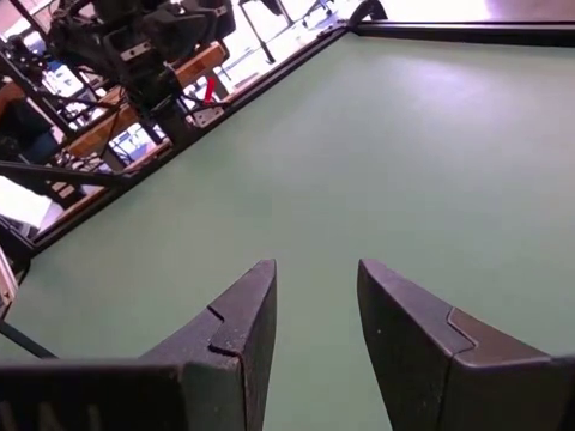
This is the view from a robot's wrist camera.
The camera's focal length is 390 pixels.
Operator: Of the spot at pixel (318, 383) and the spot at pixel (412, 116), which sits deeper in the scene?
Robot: the spot at pixel (412, 116)
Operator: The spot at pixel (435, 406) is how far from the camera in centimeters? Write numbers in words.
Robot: seven centimetres
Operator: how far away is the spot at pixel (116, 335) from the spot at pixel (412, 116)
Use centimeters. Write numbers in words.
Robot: thirty-six centimetres
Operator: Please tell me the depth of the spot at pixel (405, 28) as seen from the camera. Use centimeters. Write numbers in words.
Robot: fifty-six centimetres
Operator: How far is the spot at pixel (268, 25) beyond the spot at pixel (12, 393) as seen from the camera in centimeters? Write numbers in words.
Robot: three hundred twenty centimetres
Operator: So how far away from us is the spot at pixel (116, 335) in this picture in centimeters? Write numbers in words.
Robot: thirty-seven centimetres
